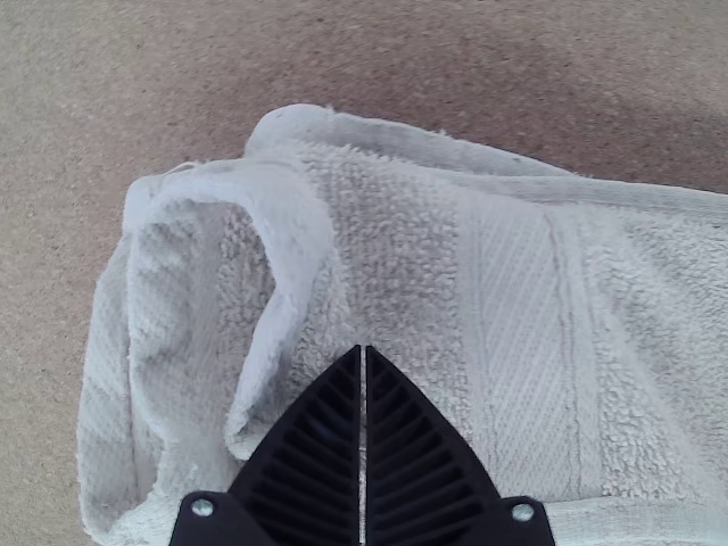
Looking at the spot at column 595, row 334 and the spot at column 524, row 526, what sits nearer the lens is the spot at column 524, row 526.
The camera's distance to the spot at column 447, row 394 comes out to 16.1cm.
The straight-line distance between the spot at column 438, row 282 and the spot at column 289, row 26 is 8.4cm.
